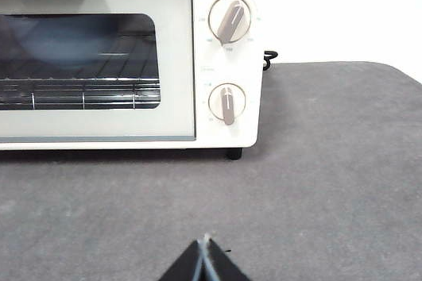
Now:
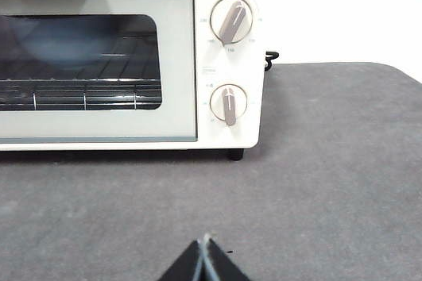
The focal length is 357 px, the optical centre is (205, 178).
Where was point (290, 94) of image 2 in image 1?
[289, 94]
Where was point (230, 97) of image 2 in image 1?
[228, 96]
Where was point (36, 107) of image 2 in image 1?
[34, 106]
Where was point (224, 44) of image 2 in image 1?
[222, 44]
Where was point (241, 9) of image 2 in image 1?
[240, 8]
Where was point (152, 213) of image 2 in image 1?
[150, 213]
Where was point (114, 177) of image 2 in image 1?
[112, 176]
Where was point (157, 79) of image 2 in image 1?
[156, 78]
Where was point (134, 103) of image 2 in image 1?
[133, 102]
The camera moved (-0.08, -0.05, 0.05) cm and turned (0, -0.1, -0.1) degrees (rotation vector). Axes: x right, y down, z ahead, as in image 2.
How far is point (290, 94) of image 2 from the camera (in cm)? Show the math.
Match in image 1: (289, 94)
Lens distortion: small
Without the rotation = (289, 94) rotated by (0, 0.1, 0.1) degrees = (290, 94)
Disparity in x = 290 - 290 = 0 px, too small to triangulate
Depth ≈ 58.7 cm
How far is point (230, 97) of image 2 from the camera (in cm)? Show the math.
Match in image 1: (228, 96)
Lens distortion: small
Without the rotation = (228, 96) rotated by (0, 0.1, 0.1) degrees = (229, 96)
Disparity in x = 229 - 230 = -1 px, too small to triangulate
Depth ≈ 34.6 cm
